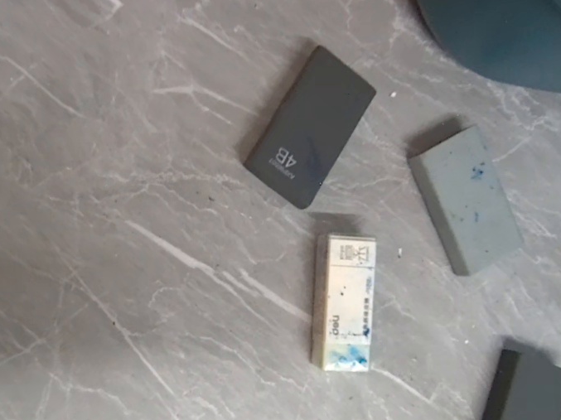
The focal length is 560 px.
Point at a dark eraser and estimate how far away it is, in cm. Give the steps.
Position in the image: (310, 130)
Edges: (273, 189), (348, 67)
Size in pixels = √((348 − 273)² + (189 − 67)²) = 143 px
Real size ≈ 4.6 cm
Distance = focal length × real size / size in pixels = 560 × 4.6 / 143 = 18.0 cm
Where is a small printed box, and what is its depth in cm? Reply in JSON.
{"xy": [343, 282], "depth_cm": 18.3}
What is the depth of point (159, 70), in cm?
18.3
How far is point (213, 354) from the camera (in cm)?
18.8
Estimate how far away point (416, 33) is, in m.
0.200
